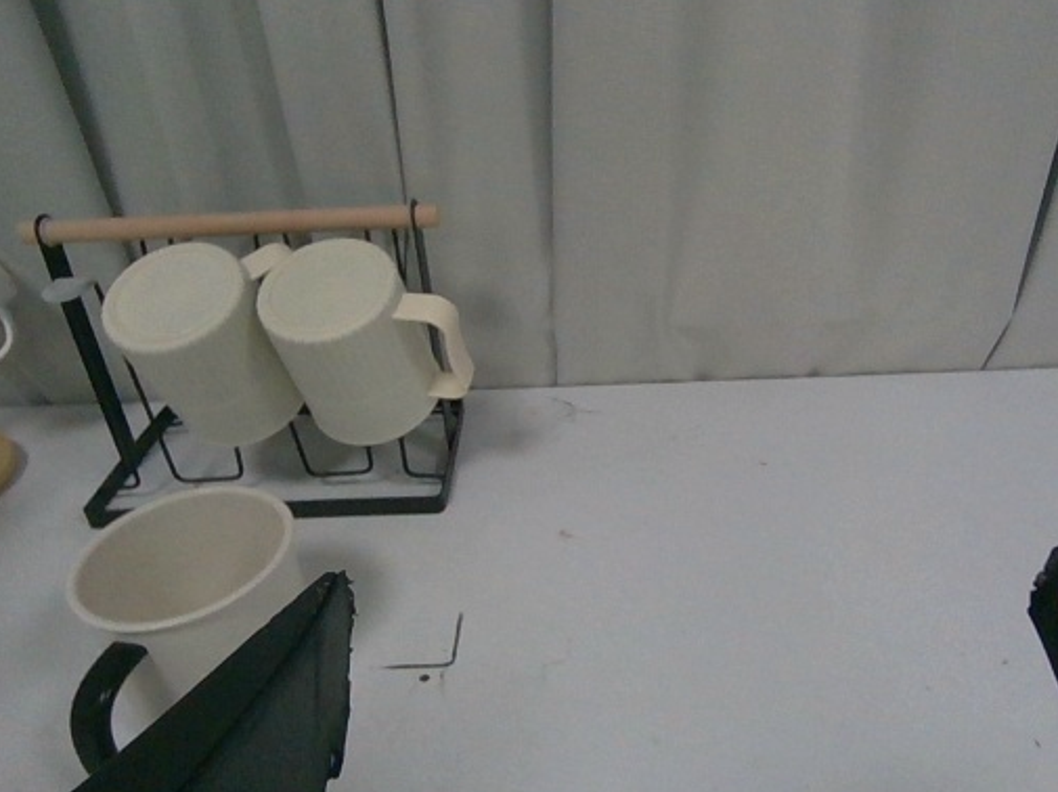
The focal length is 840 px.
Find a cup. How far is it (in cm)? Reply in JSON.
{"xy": [342, 317], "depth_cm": 42.6}
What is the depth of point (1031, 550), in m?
0.483
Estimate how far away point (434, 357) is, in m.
0.501
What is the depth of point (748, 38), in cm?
49.0
